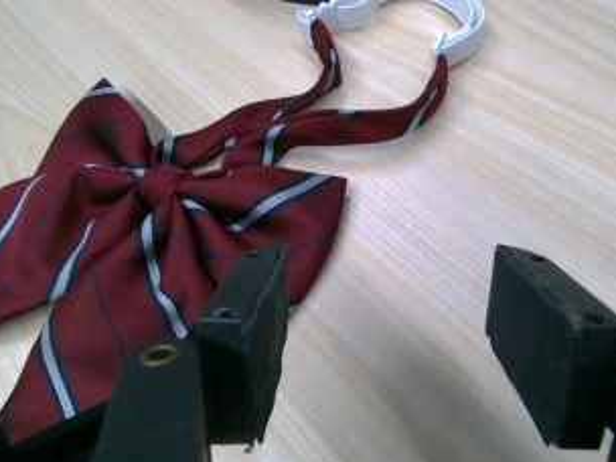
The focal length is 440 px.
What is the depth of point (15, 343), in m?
0.15
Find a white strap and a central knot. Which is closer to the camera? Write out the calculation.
White strap: pixel (460, 43), depth ≈ 17.7 cm
Central knot: pixel (163, 177), depth ≈ 15.6 cm
Comparison: 15.6 < 17.7
Closer to the camera: central knot
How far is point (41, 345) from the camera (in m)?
0.14
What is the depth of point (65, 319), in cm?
14.3
